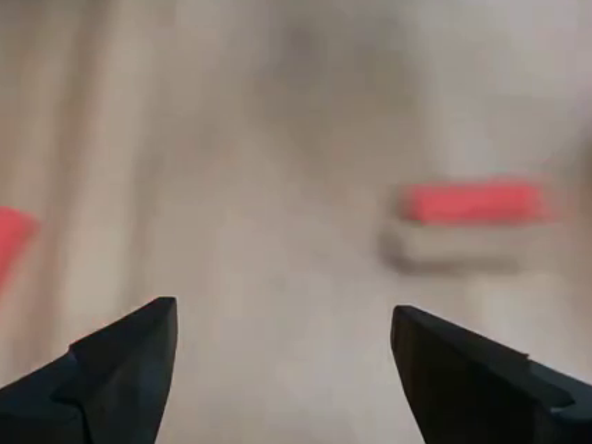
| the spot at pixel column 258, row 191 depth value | 0.28 m. |
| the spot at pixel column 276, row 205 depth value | 0.28 m. |
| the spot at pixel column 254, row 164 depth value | 0.29 m. |
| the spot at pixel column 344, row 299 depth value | 0.26 m. |
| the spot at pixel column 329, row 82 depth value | 0.33 m. |
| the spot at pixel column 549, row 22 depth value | 0.37 m. |
